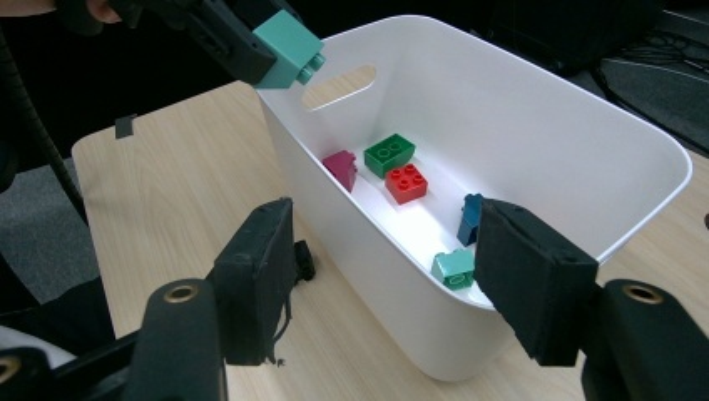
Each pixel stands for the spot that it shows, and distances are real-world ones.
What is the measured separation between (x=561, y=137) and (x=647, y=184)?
6.7 centimetres

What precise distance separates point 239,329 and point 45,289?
1.296m

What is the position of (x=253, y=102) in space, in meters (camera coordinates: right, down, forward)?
(-0.141, -0.137, 0.511)

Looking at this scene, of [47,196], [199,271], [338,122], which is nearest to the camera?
[199,271]

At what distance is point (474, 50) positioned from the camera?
1.004 ft

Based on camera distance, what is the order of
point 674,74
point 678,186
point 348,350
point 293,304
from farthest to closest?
point 674,74
point 293,304
point 348,350
point 678,186

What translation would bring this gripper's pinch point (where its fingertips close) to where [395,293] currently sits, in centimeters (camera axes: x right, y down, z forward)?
(1.5, 4.7, 9.6)

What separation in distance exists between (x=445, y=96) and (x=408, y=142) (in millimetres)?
64

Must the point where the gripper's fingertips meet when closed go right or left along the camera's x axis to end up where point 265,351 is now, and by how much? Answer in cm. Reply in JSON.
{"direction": "left", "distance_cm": 2.7}

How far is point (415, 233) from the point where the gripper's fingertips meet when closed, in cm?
24.2

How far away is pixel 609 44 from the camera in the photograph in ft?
5.234

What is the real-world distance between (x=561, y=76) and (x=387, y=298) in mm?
1805

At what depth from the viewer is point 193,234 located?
1.192 ft

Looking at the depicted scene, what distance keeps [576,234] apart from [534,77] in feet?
0.418

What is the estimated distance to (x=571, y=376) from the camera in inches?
10.39

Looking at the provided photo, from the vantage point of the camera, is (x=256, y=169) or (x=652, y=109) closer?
(x=256, y=169)

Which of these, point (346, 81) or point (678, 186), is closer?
point (678, 186)

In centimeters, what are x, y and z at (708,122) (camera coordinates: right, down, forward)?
(137.6, -30.0, 140.5)

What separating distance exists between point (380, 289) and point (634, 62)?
2.060 meters

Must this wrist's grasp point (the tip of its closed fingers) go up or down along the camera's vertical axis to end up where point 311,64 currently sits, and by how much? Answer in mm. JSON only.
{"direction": "up", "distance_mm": 80}

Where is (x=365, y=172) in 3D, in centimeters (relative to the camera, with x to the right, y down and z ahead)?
(1.3, -3.0, 40.1)

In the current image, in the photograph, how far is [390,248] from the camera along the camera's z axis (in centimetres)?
17.8

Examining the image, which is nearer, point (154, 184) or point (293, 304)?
point (293, 304)

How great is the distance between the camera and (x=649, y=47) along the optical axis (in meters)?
1.754

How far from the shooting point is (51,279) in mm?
1045

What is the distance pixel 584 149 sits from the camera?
26.0 centimetres

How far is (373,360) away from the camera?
278 mm
